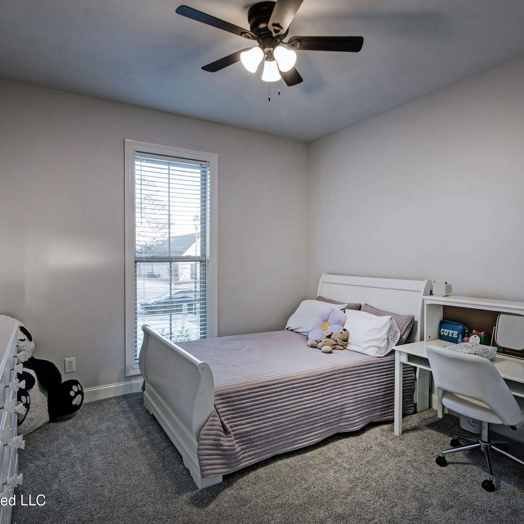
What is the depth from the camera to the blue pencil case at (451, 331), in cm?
301.0
